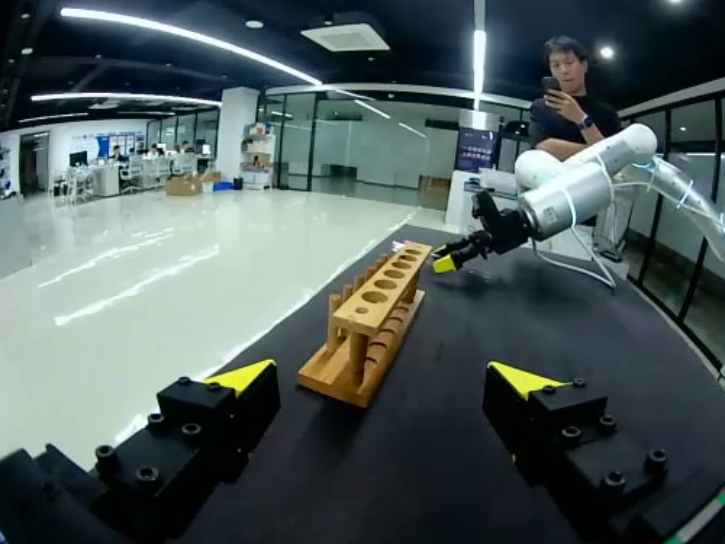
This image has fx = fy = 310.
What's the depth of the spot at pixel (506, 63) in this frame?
3.30m
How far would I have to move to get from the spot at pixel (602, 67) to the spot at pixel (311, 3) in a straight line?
3.83m
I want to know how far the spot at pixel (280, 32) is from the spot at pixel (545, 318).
4.77m
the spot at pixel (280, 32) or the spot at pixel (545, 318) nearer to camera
the spot at pixel (545, 318)
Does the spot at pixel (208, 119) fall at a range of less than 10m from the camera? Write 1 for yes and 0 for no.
1
